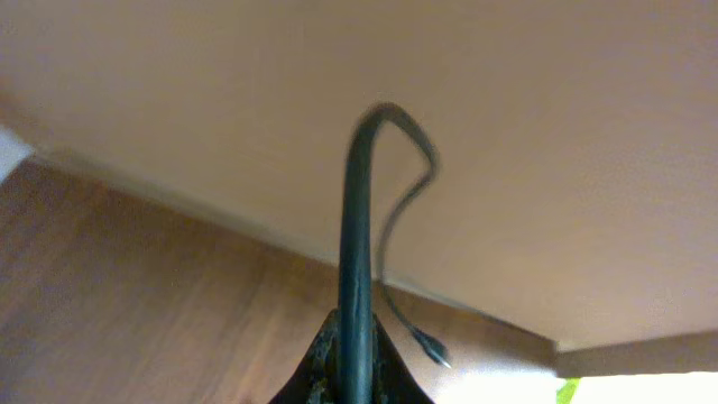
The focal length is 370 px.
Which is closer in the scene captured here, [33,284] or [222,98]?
[222,98]

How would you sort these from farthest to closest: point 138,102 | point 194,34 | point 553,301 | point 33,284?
point 33,284
point 553,301
point 138,102
point 194,34

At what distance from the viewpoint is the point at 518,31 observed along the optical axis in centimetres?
15.4

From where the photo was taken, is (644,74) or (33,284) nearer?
(644,74)

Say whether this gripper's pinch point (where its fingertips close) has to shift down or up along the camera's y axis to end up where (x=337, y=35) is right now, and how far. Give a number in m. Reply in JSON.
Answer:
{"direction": "up", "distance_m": 0.121}

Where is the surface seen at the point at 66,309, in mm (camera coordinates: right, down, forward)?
(-363, 137, 452)

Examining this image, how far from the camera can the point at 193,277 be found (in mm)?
479

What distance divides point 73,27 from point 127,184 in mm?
296

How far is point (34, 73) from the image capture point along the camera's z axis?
36.6 centimetres

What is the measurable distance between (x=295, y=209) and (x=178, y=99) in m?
0.17

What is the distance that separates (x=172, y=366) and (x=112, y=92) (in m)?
0.31

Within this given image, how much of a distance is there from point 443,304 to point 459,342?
0.164 ft

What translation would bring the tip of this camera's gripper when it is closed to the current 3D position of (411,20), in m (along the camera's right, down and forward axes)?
(0.026, -0.120, 0.077)

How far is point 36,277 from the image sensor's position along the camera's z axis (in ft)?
1.53

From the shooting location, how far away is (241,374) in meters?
0.43

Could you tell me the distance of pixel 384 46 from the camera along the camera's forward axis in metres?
0.18

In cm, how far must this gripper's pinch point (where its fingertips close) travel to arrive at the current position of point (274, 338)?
39.4

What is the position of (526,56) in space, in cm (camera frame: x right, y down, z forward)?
(7.5, -6.3, 15.8)

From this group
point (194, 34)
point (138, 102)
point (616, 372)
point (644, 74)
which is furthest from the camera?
point (616, 372)

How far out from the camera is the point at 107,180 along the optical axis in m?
0.54

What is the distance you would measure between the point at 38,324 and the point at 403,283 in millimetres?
453

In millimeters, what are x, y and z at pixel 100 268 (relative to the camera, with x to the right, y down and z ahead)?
(-338, 91, 477)

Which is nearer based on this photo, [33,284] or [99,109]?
[99,109]

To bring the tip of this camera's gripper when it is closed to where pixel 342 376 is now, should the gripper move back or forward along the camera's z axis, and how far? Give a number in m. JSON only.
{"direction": "back", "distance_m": 0.028}

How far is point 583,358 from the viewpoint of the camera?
0.45m

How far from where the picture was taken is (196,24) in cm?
23.1

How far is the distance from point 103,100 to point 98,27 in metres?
0.12
